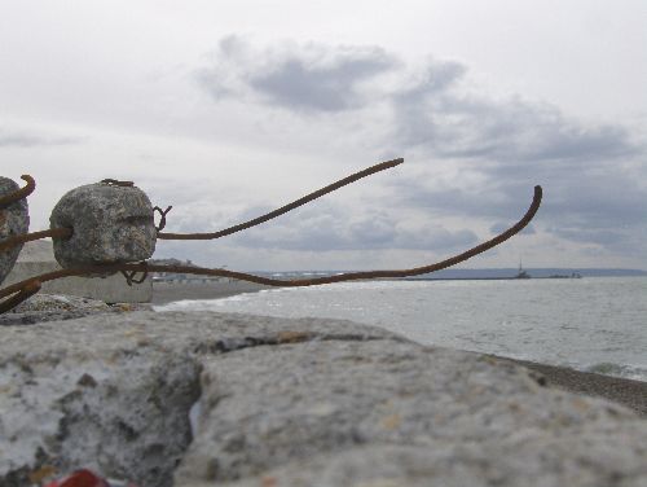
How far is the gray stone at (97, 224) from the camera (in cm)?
73.4
